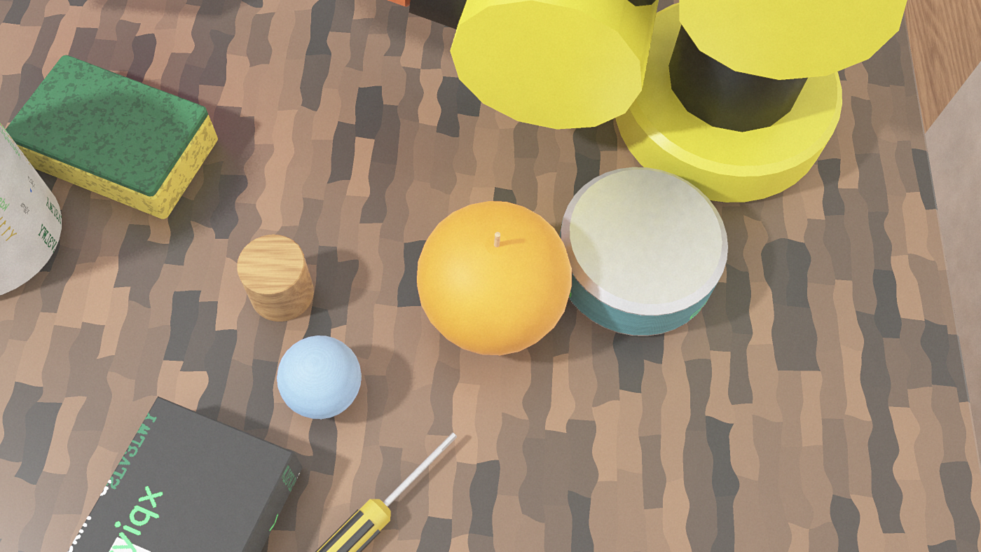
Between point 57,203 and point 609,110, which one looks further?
point 57,203

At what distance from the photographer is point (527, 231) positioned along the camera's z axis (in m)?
0.448

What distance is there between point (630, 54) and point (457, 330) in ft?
0.490

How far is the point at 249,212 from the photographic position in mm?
524

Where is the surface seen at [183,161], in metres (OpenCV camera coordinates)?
(-0.163, -0.061, 0.513)

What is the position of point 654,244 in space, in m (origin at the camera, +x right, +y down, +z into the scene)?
(0.082, -0.016, 0.483)

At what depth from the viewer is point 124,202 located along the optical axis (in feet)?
1.705

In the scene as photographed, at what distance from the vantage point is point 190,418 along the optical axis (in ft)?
1.455

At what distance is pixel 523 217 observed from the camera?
45.4 centimetres

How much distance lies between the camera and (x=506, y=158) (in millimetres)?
544

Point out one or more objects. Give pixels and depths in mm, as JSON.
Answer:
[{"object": "can", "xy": [642, 250], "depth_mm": 482}, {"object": "cylinder", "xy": [275, 277], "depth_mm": 469}]

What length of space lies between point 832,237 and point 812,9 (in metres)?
0.161

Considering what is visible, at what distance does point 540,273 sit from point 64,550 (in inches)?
9.98

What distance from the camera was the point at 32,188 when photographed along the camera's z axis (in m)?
0.475

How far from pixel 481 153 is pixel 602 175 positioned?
0.078 meters

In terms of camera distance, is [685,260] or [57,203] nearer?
[685,260]

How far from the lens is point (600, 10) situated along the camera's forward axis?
1.396ft

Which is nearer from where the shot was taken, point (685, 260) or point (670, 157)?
point (685, 260)
